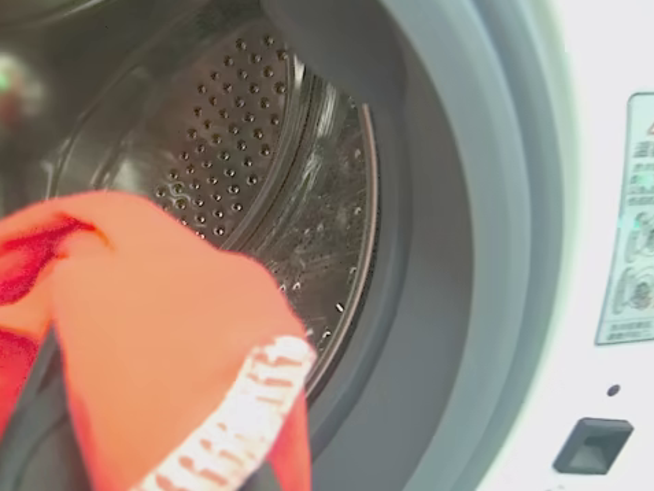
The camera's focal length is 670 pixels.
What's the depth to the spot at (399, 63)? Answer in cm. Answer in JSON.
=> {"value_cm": 19.0}
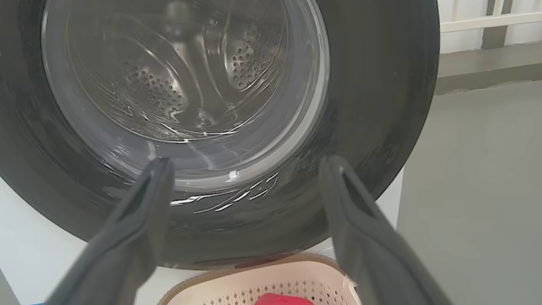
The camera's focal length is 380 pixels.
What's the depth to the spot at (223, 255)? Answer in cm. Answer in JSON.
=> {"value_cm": 49.1}
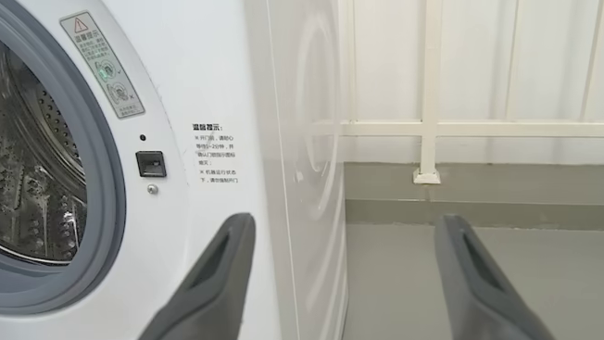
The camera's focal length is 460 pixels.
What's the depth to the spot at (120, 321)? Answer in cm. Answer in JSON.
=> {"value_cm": 46.1}
